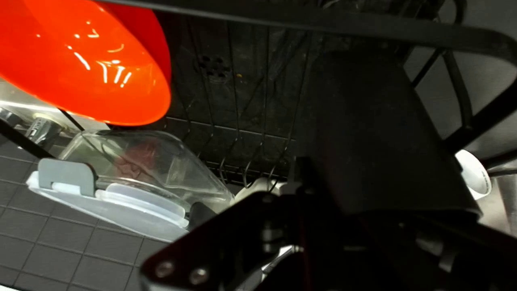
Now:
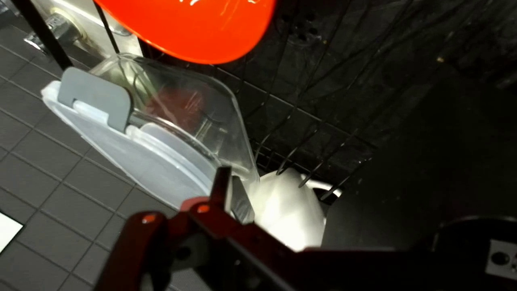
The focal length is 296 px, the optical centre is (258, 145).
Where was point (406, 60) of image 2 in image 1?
[298, 69]
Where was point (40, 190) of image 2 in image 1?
[68, 266]
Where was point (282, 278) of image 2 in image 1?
on the gripper
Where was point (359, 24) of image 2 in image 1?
[252, 55]
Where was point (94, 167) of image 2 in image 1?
[108, 232]
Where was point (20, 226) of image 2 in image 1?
out of view
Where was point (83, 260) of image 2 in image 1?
out of view
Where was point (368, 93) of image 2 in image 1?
[288, 101]
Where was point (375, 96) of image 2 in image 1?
[294, 101]
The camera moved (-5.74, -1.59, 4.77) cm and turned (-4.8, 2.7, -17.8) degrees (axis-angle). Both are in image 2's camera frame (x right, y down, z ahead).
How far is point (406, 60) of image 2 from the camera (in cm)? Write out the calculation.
Match in image 1: (298, 69)
Lens distortion: small
Corrected for the turn = (298, 69) rotated by (4.8, -2.7, 17.8) degrees = (310, 57)
Shift in x = 310 - 406 = -96 px
Pixels from centre = 310 - 258 = 52 px
Depth = (focal length * move right - pixels from centre * move ahead) / shift = (296 * (-5.74) - 52 * 4.77) / (-96) = (-1699.04 - 248.04) / (-96) = -1947.08 / (-96) = 20.3 cm
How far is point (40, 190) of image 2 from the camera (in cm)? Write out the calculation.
Match in image 1: (68, 266)
Lens distortion: small
Corrected for the turn = (68, 266) rotated by (4.8, -2.7, 17.8) degrees = (28, 176)
Shift in y = 176 - 190 = -14 px
Pixels from centre = 176 - 145 = 31 px
Depth = (focal length * move down - pixels from centre * move ahead) / shift = (296 * (-1.59) - 31 * 4.77) / (-14) = (-470.64 - 147.87) / (-14) = -618.51 / (-14) = 44.2 cm
